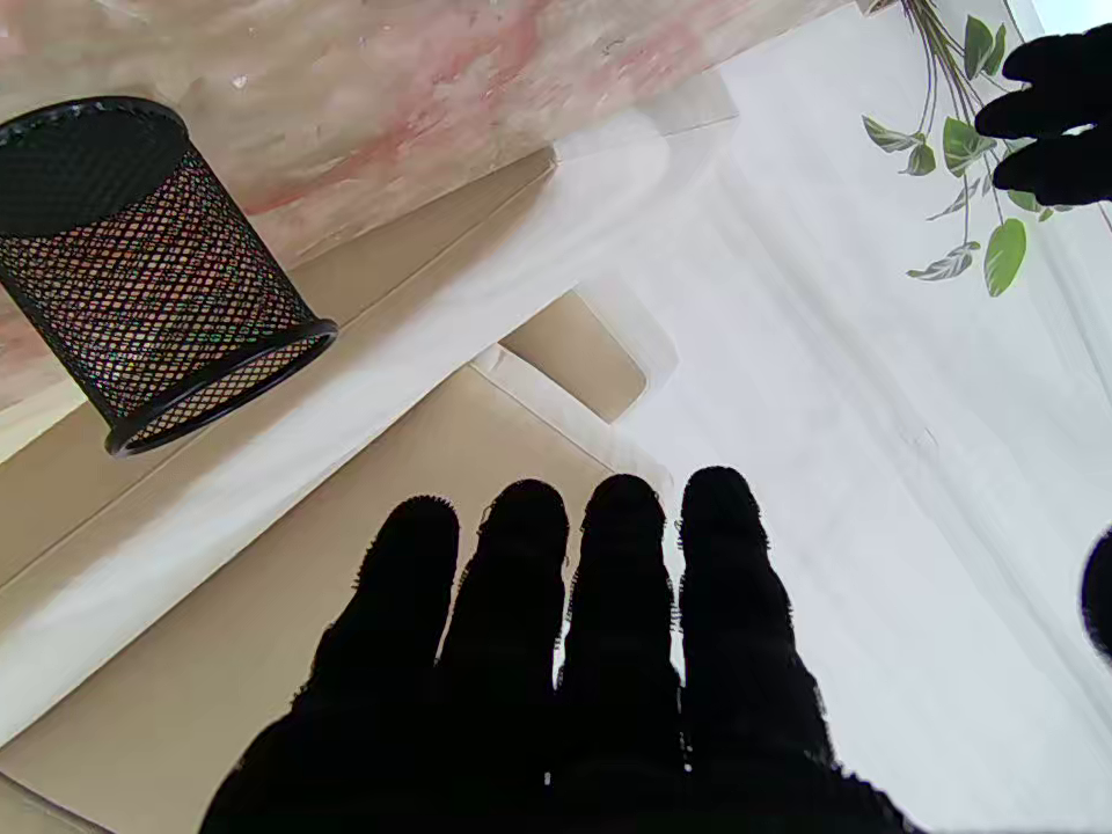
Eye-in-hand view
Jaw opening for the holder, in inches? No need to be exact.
3
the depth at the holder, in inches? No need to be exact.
8
